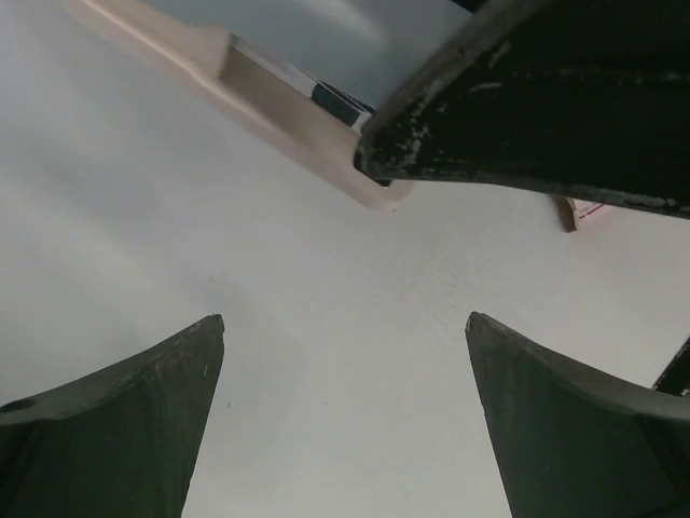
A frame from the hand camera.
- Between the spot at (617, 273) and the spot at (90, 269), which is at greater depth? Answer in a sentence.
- Between the spot at (617, 273) and the spot at (90, 269), the object deeper in the scene is the spot at (617, 273).
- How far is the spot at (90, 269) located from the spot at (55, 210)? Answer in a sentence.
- Measured point to point, the spot at (90, 269) and the spot at (55, 210) are 3.4 cm apart.
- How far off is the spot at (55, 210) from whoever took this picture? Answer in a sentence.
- From the viewpoint of this photo, the spot at (55, 210) is 21.6 cm away.
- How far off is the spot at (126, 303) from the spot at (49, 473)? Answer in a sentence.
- A straight line from the spot at (49, 473) to the spot at (126, 303) would be 17.5 cm long.
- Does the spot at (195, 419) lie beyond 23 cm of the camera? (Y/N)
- N
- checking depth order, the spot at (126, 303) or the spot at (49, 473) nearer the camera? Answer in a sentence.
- Between the spot at (126, 303) and the spot at (49, 473), the one that comes first in depth is the spot at (49, 473).
